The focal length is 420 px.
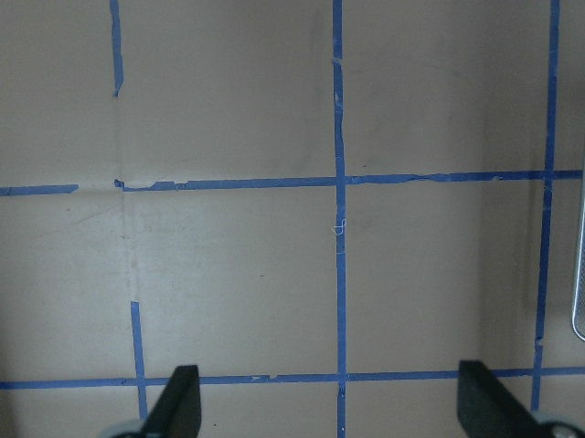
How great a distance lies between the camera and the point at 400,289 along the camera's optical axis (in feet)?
1.647

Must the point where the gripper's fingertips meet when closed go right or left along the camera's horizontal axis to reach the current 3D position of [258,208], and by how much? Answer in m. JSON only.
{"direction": "left", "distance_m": 0.057}

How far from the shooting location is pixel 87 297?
0.504 m

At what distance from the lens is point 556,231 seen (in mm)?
492

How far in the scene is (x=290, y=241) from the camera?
1.624ft

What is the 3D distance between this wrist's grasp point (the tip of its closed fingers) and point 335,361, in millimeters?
375

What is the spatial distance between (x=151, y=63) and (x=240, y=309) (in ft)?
0.984

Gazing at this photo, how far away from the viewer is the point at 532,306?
0.504 metres

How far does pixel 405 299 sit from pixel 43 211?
43.7 centimetres

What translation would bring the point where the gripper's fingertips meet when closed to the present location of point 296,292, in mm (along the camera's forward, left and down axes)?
(343, 12, 31)

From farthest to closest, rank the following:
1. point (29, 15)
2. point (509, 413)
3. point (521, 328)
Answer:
point (521, 328) > point (29, 15) > point (509, 413)

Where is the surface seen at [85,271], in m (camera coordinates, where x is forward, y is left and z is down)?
(0.500, 0.252, 0.065)

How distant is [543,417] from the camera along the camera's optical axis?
522 millimetres

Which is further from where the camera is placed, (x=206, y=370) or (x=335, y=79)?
(x=206, y=370)

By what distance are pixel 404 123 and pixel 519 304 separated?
0.257 meters

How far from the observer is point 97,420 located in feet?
1.723

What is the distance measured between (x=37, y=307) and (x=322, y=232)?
0.353 metres

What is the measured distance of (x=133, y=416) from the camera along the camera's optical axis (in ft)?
1.721

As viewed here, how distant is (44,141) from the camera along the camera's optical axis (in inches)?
18.88

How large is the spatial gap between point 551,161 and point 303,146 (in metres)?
0.285

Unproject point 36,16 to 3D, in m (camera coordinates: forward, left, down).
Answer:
(0.461, 0.288, -0.220)

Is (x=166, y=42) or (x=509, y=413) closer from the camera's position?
(x=509, y=413)

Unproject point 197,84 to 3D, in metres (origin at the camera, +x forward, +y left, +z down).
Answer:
(0.471, 0.111, -0.148)

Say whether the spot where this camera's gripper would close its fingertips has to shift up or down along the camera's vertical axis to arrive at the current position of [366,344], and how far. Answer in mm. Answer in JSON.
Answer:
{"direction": "down", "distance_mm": 95}

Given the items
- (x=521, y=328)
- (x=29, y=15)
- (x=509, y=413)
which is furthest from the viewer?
(x=521, y=328)

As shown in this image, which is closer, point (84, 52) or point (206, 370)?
point (84, 52)

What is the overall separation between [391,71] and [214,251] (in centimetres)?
28.7
